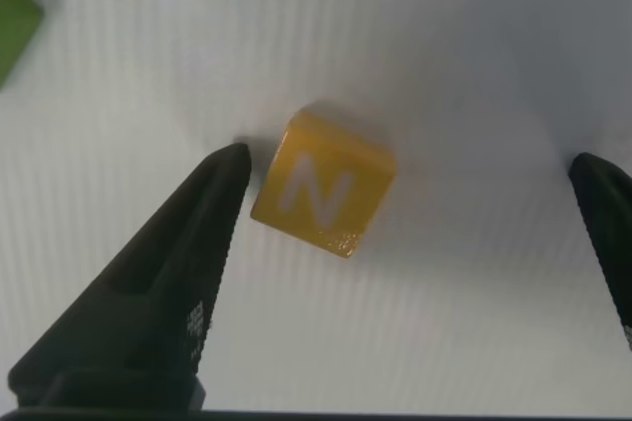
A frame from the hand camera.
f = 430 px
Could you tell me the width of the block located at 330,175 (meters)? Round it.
0.03
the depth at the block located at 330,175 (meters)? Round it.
0.10
